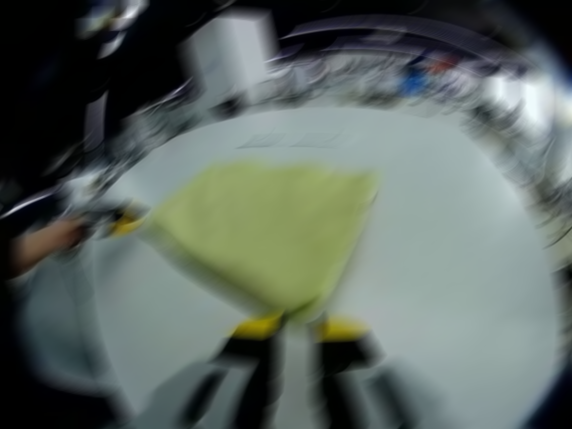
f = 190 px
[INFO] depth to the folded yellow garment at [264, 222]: 20.7 centimetres
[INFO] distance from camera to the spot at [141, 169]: 76.1 centimetres
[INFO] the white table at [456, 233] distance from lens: 14.9 centimetres
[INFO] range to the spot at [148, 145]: 401.1 centimetres
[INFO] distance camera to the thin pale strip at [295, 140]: 40.4 centimetres
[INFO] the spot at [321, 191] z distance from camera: 22.9 centimetres
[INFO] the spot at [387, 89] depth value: 143.8 centimetres
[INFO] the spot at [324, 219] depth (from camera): 19.1 centimetres
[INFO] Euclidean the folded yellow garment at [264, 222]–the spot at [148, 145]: 634.0 centimetres
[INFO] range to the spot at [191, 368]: 4.9 centimetres
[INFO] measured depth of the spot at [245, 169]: 32.9 centimetres
